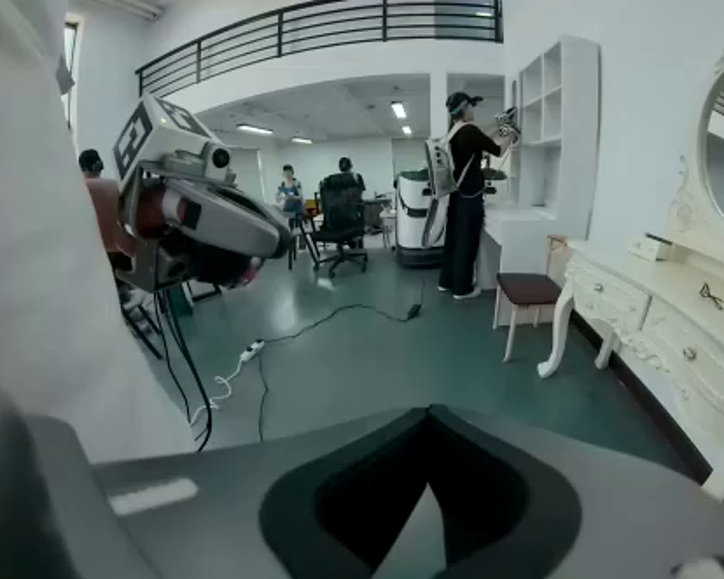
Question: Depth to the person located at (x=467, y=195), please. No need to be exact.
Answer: roughly 180 cm

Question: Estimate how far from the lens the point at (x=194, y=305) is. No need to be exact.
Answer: roughly 280 cm

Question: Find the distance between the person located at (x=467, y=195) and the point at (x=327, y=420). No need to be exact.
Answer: roughly 175 cm

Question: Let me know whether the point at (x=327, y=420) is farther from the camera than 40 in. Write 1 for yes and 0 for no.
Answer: 1

